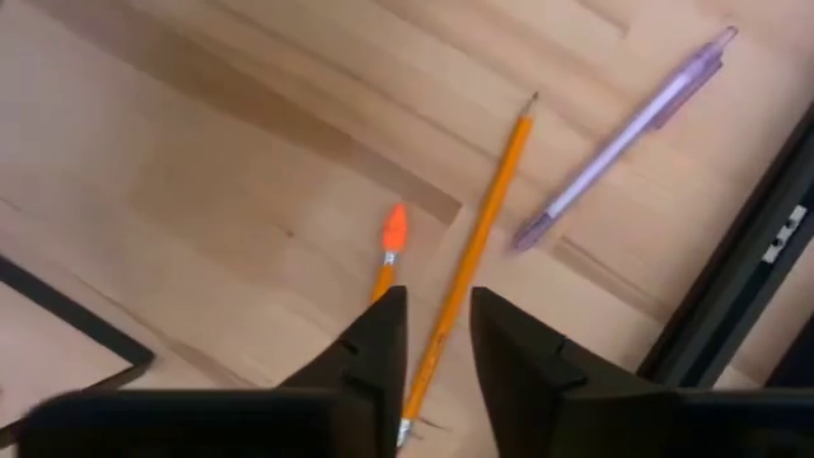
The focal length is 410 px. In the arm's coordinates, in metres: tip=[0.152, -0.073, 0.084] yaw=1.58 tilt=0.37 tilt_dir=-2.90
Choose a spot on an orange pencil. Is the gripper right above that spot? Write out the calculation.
Orange pencil: pixel (473, 255)
Where the gripper would land: (442, 267)
Offset right in the image ≈ 0.016 m
Offset up in the image ≈ 0.006 m
Image right, in the arm's axes = (cos(yaw), sin(yaw)) = (cos(1.58), sin(1.58)) = (-0.009, 1.000)
Image up, in the arm's axes = (-sin(yaw), cos(yaw)) = (-1.000, -0.009)
Move = offset right × image right + offset up × image up = 0.016 × (-0.009, 1.000) + 0.006 × (-1.000, -0.009) = (-0.006, 0.016) m
Goal = tip + move = (0.152, -0.073) + (-0.006, 0.016) = (0.146, -0.057) m
Length of the move = √((-0.006)² + 0.016²) = 0.017 m
Lined up (within 0.02 m)? 0.017 < 0.02, so yes
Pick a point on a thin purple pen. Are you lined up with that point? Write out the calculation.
Thin purple pen: pixel (628, 131)
Where the gripper would land: (442, 267)
Offset right in the image ≈ 0.092 m
Offset up in the image ≈ 0.067 m
Image right, in the arm's axes = (cos(yaw), sin(yaw)) = (cos(1.58), sin(1.58)) = (-0.009, 1.000)
Image up, in the arm's axes = (-sin(yaw), cos(yaw)) = (-1.000, -0.009)
Move = offset right × image right + offset up × image up = 0.092 × (-0.009, 1.000) + 0.067 × (-1.000, -0.009) = (-0.068, 0.091) m
Goal = tip + move = (0.152, -0.073) + (-0.068, 0.091) = (0.084, 0.018) m
Length of the move = √((-0.068)² + 0.091²) = 0.114 m
Lined up (within 0.02 m)? 0.114 ≥ 0.02, so no
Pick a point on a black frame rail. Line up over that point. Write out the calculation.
Black frame rail: pixel (737, 293)
Where the gripper would land: (442, 267)
Offset right in the image ≈ 0.135 m
Offset up in the image ≈ -0.010 m
Image right, in the arm's axes = (cos(yaw), sin(yaw)) = (cos(1.58), sin(1.58)) = (-0.009, 1.000)
Image up, in the arm's axes = (-sin(yaw), cos(yaw)) = (-1.000, -0.009)
Move = offset right × image right + offset up × image up = 0.135 × (-0.009, 1.000) + (-0.010) × (-1.000, -0.009) = (0.009, 0.135) m
Goal = tip + move = (0.152, -0.073) + (0.009, 0.135) = (0.161, 0.062) m
Length of the move = √(0.009² + 0.135²) = 0.135 m
Lined up already (within 0.02 m)? 0.135 ≥ 0.02, so no
